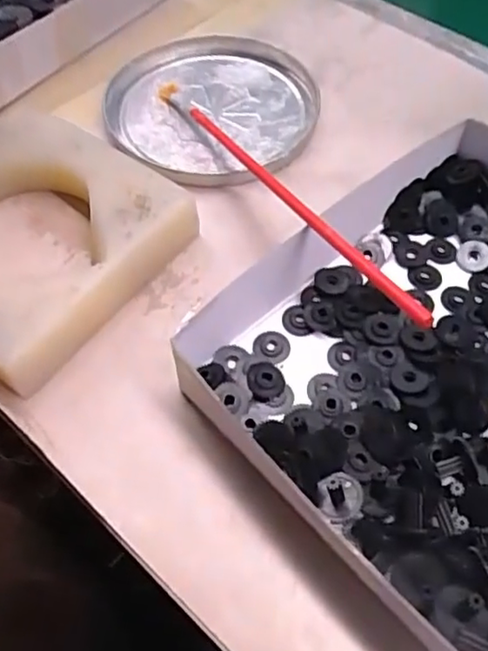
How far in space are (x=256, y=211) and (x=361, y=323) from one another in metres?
0.097

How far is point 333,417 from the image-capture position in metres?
0.263

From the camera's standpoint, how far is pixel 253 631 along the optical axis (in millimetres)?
227

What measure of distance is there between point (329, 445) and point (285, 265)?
0.086 meters

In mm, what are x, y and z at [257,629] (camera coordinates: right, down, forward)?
(5, 110, 227)

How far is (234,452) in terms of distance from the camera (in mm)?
263

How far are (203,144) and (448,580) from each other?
267 mm

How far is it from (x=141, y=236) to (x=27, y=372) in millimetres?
82

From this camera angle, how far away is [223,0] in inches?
18.27

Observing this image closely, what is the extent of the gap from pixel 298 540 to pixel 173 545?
49 mm

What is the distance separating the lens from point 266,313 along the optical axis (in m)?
0.301

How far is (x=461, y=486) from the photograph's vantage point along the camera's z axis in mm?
235

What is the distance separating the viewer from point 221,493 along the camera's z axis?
255mm

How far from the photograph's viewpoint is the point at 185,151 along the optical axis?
1.196 feet

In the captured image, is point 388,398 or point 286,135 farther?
point 286,135

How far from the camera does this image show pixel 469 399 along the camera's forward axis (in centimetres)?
26.0

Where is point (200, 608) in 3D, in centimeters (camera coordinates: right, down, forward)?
(-1.6, 10.4, 23.1)

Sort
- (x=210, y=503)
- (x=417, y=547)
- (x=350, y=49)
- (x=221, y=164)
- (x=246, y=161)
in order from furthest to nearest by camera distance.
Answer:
1. (x=350, y=49)
2. (x=221, y=164)
3. (x=246, y=161)
4. (x=210, y=503)
5. (x=417, y=547)

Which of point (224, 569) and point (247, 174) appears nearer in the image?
point (224, 569)

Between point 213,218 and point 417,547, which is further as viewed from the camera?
point 213,218

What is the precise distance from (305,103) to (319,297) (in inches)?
6.12

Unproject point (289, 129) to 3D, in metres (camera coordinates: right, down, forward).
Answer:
(0.028, -0.120, 0.366)

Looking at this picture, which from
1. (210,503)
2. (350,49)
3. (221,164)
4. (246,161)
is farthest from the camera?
(350,49)
